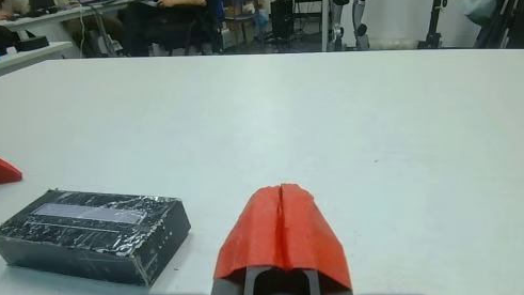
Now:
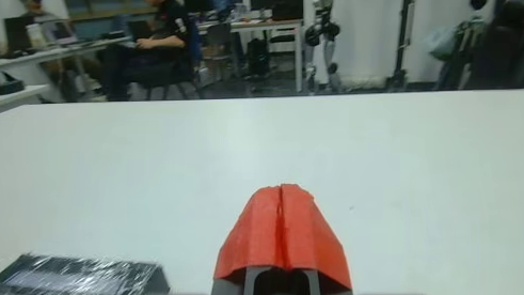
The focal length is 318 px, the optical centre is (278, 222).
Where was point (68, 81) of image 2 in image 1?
[91, 42]
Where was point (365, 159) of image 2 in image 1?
[392, 114]
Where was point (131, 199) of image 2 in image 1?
[152, 147]
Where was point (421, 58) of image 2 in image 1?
[457, 21]
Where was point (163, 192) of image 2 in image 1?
[184, 142]
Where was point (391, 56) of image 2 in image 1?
[425, 18]
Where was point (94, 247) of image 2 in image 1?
[117, 188]
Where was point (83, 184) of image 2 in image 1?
[106, 132]
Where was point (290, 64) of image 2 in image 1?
[316, 26]
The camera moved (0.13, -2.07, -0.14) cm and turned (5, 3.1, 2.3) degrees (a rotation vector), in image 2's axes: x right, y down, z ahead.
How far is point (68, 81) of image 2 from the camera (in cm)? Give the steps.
In image 1: (91, 42)
Lens distortion: small
Without the rotation = (91, 42) rotated by (-5, -3.1, -2.3) degrees = (69, 79)
Shift in y = 79 - 81 = -2 px, too small to triangulate
Depth by eye ~ 257.7 cm
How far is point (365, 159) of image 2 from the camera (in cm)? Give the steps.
In image 1: (392, 114)
Lens distortion: small
Without the rotation = (392, 114) rotated by (-5, -3.1, -2.3) degrees = (367, 142)
Shift in y = 142 - 159 = -17 px
Pixels from centre = 142 - 222 = -80 px
Depth = (focal length * move down - pixels from centre * move ahead) / shift = (318 * (-2.07) - (-80) * (-0.14)) / (-17) = (-658.26 - 11.2) / (-17) = -669.46 / (-17) = 39.4 cm
